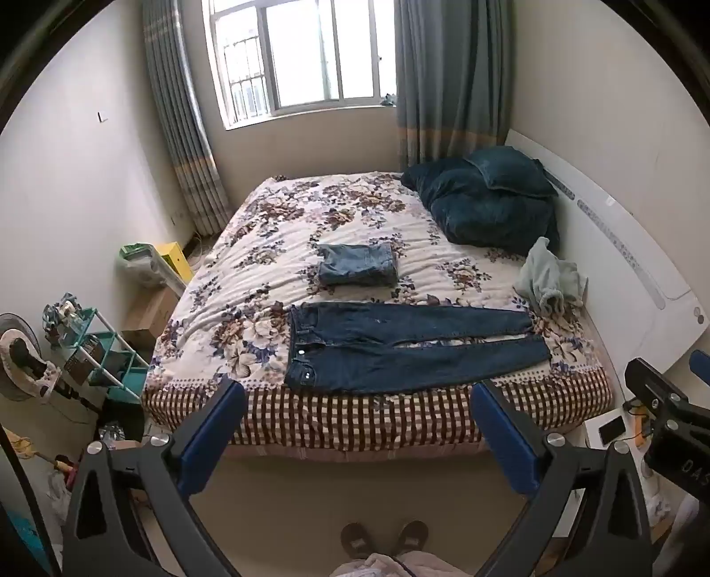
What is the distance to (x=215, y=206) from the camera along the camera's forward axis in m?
2.11

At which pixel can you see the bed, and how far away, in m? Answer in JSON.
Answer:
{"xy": [337, 422], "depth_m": 0.693}

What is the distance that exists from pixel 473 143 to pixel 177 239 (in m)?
2.62

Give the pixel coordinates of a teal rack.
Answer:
(107,355)

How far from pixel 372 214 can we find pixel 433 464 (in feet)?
4.24

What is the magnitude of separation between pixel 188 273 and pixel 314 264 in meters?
1.35

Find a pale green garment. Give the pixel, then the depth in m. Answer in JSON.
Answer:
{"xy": [550, 278], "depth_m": 0.873}

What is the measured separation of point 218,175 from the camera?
1942mm

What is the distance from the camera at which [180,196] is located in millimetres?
1979

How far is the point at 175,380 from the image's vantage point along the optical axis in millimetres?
794

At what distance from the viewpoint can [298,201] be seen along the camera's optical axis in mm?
1601

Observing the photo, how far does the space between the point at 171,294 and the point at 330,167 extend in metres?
1.57

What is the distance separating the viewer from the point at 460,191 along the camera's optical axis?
120.2cm

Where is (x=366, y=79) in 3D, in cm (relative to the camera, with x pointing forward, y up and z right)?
(159.4, 171.2, 6.4)

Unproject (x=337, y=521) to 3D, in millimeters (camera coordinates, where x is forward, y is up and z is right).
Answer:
(857, -921, -84)

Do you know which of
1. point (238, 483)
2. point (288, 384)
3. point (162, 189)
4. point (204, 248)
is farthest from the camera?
point (204, 248)

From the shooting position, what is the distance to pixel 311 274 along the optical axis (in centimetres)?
112.6

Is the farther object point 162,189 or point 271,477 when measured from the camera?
point 162,189

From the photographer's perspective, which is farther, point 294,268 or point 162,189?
point 162,189

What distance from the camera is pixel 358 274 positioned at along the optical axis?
1016mm
